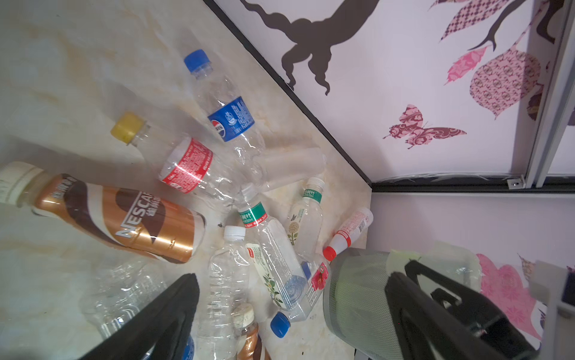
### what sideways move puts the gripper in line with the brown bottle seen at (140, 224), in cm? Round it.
left by 14 centimeters

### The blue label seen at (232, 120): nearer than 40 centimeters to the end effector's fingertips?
yes

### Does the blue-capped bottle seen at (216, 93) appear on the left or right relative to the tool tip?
left

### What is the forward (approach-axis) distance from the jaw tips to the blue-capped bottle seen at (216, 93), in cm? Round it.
approximately 23 centimeters

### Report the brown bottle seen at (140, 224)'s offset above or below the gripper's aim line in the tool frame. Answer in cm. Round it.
down by 4 centimeters

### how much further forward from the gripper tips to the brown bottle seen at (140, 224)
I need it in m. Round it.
approximately 0.09 meters

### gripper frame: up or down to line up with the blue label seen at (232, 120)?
up

